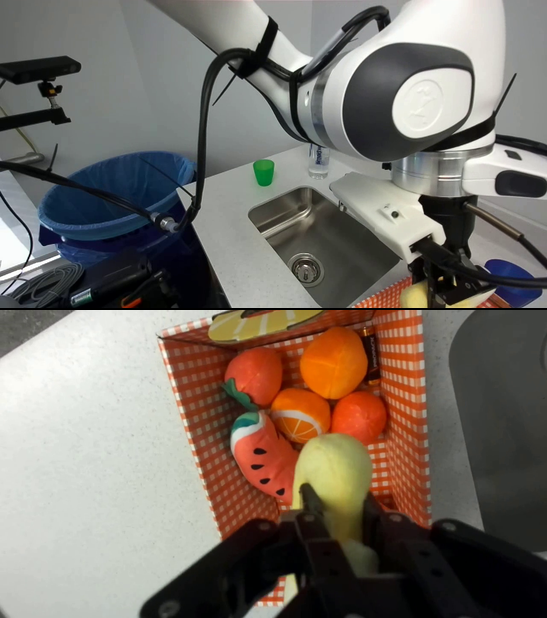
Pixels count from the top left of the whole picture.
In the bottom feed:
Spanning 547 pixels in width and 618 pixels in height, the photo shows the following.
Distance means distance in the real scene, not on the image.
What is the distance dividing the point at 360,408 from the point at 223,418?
124mm

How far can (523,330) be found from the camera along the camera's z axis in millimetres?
262

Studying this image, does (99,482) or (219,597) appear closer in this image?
(219,597)

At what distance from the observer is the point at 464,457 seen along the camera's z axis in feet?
1.036

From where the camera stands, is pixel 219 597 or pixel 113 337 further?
pixel 113 337

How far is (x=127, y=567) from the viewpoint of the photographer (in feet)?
1.667

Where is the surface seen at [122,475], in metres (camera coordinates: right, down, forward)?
(-0.209, 0.014, 0.430)

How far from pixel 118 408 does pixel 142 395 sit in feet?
0.137

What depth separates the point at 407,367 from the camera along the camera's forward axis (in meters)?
0.214

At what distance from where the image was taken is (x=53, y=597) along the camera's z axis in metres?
0.590

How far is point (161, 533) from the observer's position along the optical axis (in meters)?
0.459

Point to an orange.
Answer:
[333, 363]

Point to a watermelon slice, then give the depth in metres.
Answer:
(267, 457), 0.279 metres

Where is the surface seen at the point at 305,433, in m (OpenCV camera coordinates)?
(0.029, -0.029, 0.285)

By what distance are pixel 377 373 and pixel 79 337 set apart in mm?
331

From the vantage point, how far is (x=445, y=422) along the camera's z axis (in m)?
0.306

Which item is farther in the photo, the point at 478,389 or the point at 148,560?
the point at 148,560

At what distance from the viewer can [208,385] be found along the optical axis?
27.6 centimetres

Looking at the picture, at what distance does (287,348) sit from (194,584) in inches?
10.03
